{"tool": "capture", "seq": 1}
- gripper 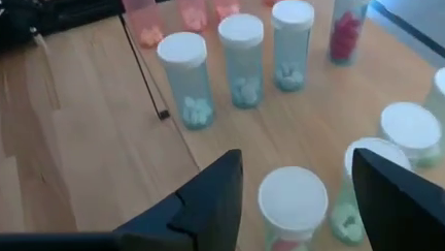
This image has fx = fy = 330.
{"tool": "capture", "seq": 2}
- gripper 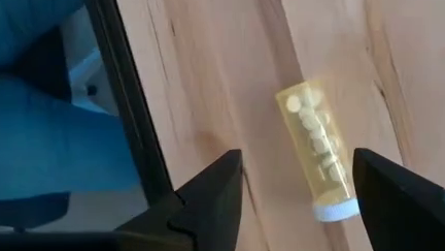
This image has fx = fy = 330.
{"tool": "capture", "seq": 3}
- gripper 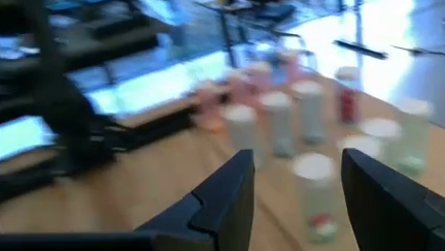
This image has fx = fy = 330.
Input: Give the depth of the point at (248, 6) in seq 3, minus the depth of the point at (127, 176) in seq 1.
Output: 194.8 cm
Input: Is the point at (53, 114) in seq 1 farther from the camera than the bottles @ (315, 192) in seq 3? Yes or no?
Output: Yes
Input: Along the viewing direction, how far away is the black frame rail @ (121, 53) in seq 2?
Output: About 21.1 cm
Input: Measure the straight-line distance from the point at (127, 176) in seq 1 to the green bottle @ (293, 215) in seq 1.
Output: About 29.8 cm
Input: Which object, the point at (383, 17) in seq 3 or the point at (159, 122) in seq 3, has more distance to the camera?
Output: The point at (383, 17) in seq 3
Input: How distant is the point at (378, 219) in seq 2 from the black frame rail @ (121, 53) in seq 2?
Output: About 17.7 cm
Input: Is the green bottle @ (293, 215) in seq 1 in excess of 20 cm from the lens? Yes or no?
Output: No
